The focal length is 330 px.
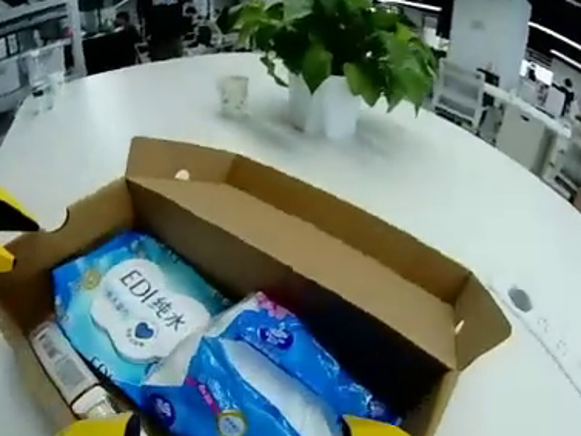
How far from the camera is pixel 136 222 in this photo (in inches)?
11.21

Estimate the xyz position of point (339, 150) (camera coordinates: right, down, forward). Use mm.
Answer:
(90, -122, 575)

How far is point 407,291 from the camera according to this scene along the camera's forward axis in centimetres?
26.7

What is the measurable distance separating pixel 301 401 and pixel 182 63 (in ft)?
4.804

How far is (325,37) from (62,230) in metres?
0.456

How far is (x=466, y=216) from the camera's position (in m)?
0.460

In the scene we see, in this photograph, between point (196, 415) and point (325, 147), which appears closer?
point (196, 415)

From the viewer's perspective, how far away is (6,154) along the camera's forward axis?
0.513 metres

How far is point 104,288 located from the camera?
0.232m

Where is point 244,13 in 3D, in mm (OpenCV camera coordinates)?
(-64, -372, 501)

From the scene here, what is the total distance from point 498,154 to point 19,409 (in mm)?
1066

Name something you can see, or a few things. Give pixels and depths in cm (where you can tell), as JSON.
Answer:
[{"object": "darker blue tissue pack", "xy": [258, 410], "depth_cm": 13.8}, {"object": "box", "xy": [342, 275]}]

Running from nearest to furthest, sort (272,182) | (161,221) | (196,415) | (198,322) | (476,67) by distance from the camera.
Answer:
1. (196,415)
2. (198,322)
3. (161,221)
4. (272,182)
5. (476,67)

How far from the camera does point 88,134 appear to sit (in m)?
0.579

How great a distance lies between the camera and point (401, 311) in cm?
20.3

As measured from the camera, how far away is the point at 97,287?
0.233 m

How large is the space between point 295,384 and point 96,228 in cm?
21.1

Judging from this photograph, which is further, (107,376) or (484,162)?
(484,162)
